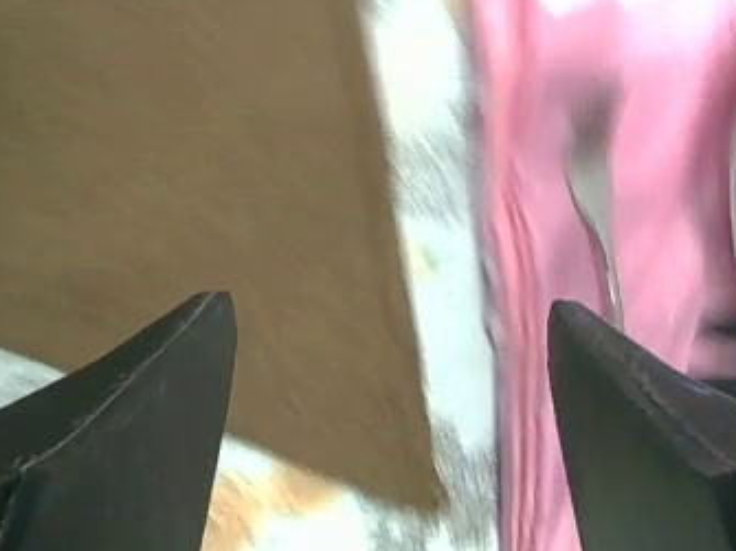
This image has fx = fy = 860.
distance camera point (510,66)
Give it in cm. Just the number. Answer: 28.5
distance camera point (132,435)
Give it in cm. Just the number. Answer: 9.6
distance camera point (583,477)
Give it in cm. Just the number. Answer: 12.1
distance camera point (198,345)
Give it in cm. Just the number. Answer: 12.6
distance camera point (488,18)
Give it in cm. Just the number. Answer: 27.7
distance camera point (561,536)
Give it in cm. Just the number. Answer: 36.0
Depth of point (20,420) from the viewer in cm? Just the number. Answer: 9.2
